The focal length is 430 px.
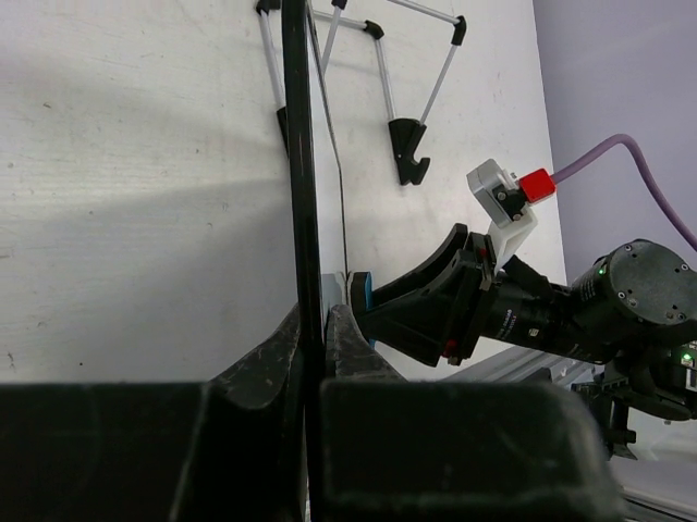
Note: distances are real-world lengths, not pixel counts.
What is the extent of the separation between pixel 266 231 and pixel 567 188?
2.165ft

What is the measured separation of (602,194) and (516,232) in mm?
572

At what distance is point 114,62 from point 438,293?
0.906 feet

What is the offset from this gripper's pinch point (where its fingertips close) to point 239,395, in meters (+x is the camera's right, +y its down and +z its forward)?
(-0.012, 0.005, -0.078)

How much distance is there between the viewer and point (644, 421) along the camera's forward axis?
46.3 centimetres

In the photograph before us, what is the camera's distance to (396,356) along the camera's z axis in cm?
45.1

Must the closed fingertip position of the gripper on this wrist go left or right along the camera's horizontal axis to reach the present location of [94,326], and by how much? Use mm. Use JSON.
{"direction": "left", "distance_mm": 148}

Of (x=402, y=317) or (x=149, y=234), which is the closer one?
(x=149, y=234)

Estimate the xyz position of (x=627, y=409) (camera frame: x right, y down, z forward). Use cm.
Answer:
(32.1, 16.1, 47.2)

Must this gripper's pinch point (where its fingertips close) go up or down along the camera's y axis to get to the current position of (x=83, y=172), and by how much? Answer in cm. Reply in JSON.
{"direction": "up", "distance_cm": 7.5}

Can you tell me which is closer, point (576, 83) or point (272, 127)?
point (272, 127)

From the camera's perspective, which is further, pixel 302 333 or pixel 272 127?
pixel 272 127

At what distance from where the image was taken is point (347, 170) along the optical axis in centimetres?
41.9

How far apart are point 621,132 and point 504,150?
0.25 metres

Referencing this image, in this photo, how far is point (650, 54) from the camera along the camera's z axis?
0.69m

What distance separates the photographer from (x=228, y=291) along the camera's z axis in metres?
0.33

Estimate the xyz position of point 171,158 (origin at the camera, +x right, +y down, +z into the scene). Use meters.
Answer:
(-0.120, -0.076, 0.303)

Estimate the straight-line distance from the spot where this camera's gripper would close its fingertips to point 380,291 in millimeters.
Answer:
235

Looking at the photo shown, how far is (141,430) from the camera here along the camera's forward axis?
0.106ft

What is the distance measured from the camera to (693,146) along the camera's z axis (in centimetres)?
65.8

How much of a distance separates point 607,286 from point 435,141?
0.30m

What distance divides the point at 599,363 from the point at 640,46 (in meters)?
0.63

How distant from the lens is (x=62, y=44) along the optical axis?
262 millimetres

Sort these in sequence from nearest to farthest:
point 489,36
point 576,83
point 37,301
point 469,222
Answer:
point 37,301 < point 469,222 < point 489,36 < point 576,83

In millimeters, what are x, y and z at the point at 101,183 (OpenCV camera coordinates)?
(-153, -53, 272)

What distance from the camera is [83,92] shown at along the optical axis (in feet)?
0.88

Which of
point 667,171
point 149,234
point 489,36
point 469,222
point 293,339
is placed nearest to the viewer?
point 293,339
